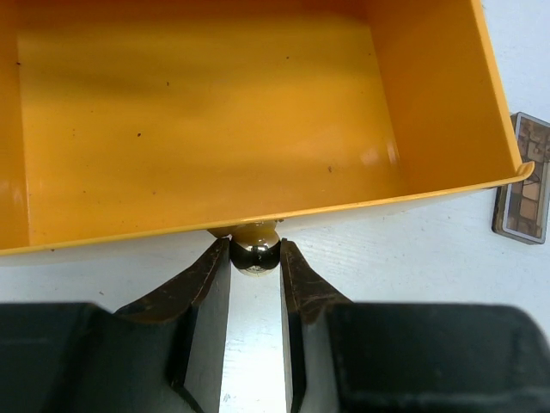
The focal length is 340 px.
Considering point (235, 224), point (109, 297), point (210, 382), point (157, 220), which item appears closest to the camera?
point (210, 382)

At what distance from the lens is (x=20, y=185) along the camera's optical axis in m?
0.17

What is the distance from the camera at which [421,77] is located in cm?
17.9

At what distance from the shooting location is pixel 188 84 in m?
0.19

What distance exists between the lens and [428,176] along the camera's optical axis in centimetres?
18.6

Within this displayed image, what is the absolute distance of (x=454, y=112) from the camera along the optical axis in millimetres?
162

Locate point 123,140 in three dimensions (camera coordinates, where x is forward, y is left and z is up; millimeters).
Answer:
(183, 79, 38)

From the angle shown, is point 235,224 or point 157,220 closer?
point 235,224

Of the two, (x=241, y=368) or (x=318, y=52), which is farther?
(x=241, y=368)

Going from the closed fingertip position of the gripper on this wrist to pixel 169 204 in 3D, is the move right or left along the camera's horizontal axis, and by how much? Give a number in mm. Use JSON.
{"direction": "left", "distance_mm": 48}

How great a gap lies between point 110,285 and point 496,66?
0.896 ft

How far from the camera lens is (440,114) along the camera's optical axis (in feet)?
0.56

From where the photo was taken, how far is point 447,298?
0.31 meters

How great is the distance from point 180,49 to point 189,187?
0.262 ft

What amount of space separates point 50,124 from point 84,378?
182 millimetres

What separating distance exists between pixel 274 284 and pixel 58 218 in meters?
0.17

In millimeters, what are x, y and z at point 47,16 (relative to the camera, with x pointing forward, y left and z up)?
(182, 120, 105)

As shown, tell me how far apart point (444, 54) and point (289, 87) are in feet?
0.27

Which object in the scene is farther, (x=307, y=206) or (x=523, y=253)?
(x=523, y=253)

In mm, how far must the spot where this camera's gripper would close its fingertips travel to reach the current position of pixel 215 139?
74

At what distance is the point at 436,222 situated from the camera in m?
0.32

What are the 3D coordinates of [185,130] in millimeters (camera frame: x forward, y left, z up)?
(188, 46, 44)

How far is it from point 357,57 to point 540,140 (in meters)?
0.27

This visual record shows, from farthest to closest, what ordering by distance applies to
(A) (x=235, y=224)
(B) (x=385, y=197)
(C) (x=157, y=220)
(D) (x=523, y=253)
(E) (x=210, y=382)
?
(D) (x=523, y=253) → (B) (x=385, y=197) → (C) (x=157, y=220) → (A) (x=235, y=224) → (E) (x=210, y=382)

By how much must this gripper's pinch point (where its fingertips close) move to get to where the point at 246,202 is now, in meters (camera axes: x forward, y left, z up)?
(0.041, 0.007, 0.021)

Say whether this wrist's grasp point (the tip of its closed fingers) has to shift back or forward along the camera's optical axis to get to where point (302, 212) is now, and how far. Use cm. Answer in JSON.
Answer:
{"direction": "back", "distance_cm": 2.3}

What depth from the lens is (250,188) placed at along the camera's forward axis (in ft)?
0.63
